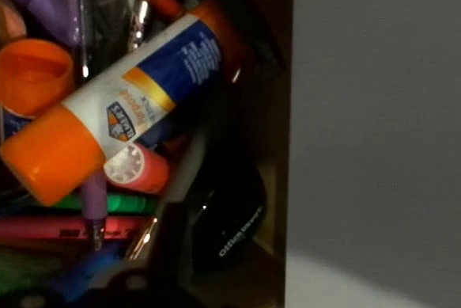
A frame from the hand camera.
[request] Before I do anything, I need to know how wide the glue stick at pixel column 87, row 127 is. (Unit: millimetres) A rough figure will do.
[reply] Around 26 millimetres across.
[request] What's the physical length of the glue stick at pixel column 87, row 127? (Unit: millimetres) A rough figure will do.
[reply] Best guess, 96 millimetres.
